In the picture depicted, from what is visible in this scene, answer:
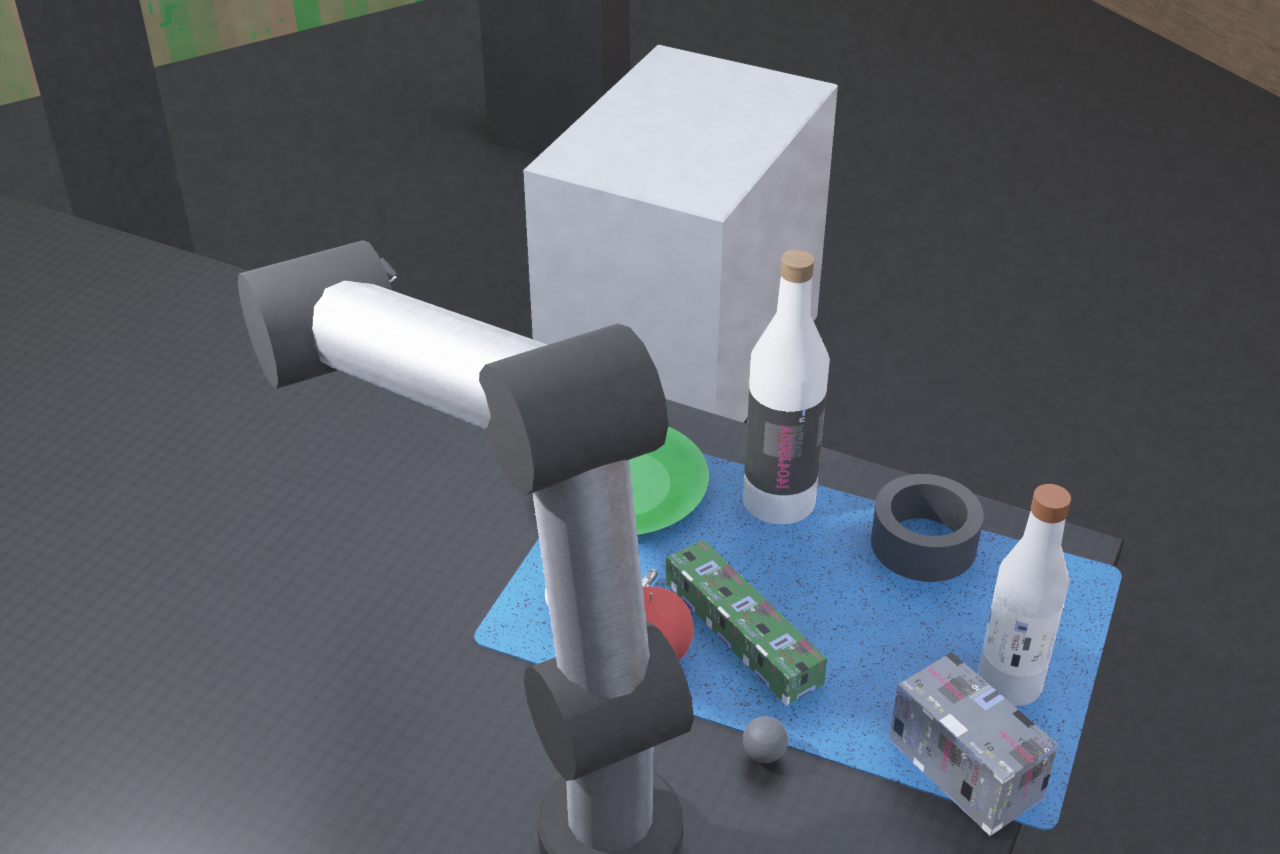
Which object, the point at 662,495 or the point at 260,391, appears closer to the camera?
the point at 662,495

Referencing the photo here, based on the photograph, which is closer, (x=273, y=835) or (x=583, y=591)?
(x=583, y=591)

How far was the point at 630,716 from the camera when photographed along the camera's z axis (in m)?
1.151

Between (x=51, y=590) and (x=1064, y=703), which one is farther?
(x=51, y=590)

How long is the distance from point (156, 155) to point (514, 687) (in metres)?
1.890

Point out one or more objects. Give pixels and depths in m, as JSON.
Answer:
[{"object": "box", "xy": [972, 742], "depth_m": 1.290}]

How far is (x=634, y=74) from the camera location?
3084mm

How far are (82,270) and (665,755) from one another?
105.0cm

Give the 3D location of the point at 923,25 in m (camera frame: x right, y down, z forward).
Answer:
(0.824, -1.167, 4.527)

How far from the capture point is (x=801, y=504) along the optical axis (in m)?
1.590

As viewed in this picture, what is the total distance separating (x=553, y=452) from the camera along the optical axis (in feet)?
3.326

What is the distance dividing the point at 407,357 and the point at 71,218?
3.726ft

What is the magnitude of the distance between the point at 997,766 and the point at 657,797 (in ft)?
0.920

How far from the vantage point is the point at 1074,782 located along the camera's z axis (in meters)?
2.459

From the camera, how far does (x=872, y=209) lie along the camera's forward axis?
3759mm

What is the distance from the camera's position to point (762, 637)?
4.696 ft

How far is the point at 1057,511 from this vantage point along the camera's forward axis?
1283mm

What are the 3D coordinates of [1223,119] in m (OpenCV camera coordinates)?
(1.536, -0.809, 4.099)
